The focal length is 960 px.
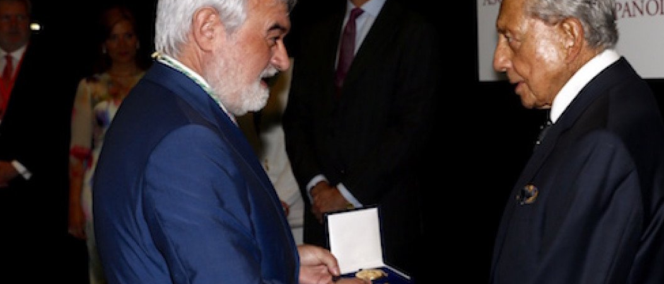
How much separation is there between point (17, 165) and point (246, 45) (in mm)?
2753

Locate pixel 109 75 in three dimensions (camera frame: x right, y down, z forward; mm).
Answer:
(-970, -292, 4280)

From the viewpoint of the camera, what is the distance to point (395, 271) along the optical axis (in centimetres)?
207

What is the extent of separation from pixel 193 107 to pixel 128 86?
108 inches

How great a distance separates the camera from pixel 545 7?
1788mm

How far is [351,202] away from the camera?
3369mm

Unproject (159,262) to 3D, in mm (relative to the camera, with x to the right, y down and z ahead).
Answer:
(-276, 194, 1569)

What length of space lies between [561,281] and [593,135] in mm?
251

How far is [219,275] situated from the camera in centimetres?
147

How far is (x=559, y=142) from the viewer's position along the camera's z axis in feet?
5.66

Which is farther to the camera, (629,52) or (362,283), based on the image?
(629,52)

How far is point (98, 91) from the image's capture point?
13.9 feet

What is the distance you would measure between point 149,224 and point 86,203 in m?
2.78

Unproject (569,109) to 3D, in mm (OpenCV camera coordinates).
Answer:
(440, -60, 1760)

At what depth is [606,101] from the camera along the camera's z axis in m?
1.68

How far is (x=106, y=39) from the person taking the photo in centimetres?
431

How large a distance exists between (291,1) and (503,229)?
57 cm

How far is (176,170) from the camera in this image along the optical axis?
149cm

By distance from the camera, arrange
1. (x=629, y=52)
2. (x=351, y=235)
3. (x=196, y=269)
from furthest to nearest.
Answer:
(x=629, y=52), (x=351, y=235), (x=196, y=269)

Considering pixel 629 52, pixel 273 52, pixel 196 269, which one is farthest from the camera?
pixel 629 52

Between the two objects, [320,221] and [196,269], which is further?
[320,221]

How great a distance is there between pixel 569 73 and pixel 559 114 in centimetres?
8

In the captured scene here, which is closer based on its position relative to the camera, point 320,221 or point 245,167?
point 245,167
